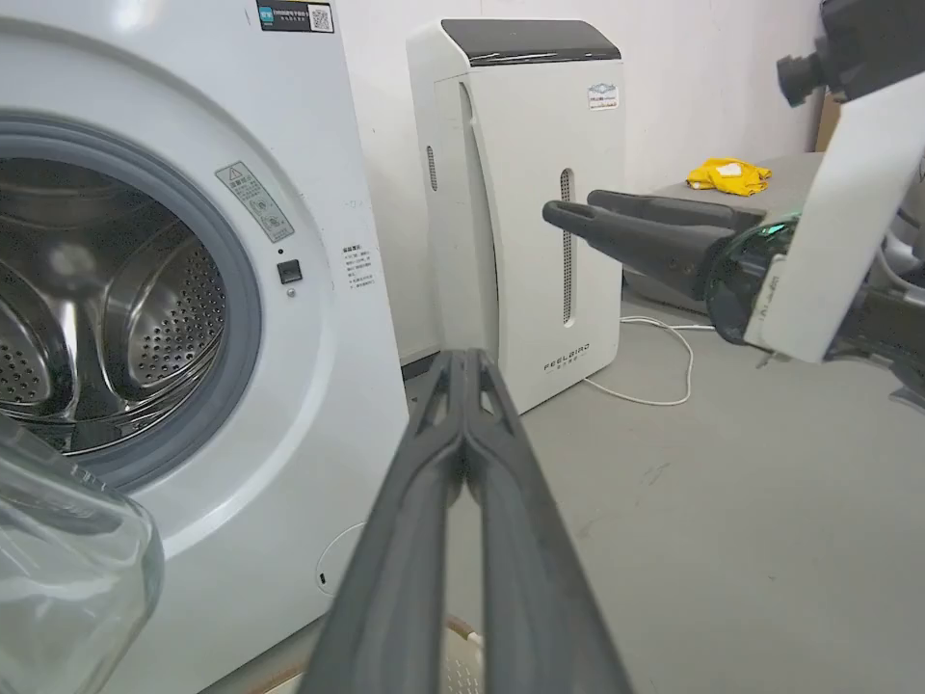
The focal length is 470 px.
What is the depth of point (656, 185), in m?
1.564
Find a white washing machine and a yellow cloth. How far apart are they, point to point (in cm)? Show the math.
White washing machine: pixel (194, 309), depth ≈ 46.8 cm
Yellow cloth: pixel (729, 174), depth ≈ 135.6 cm
Difference across the image ≈ 112.1 cm
Depth difference = 135.6 − 46.8 = 88.8 cm
Straight-line distance = √(difference across the image² + depth difference²) = √(112.1² + 88.8²) = 143.0 cm
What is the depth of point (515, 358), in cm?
94.3
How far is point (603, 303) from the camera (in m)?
1.042
